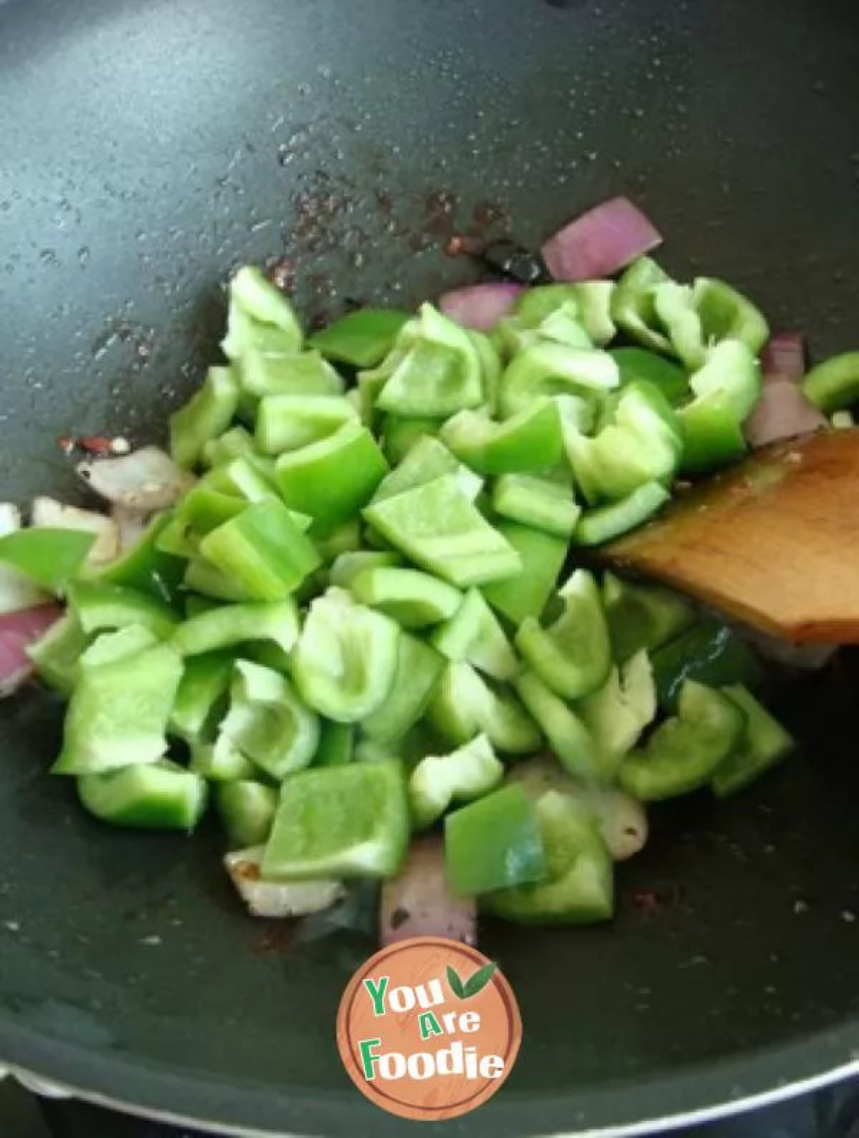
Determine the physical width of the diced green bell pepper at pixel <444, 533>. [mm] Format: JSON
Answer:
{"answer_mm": 20}
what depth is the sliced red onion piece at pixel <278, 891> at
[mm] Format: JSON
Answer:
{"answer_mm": 484}
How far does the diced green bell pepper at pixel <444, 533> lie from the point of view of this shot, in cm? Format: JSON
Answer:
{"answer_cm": 51.2}
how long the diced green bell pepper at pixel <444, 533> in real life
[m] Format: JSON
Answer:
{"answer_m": 0.038}
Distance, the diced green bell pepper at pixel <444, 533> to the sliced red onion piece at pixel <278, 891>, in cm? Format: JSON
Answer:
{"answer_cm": 9.4}
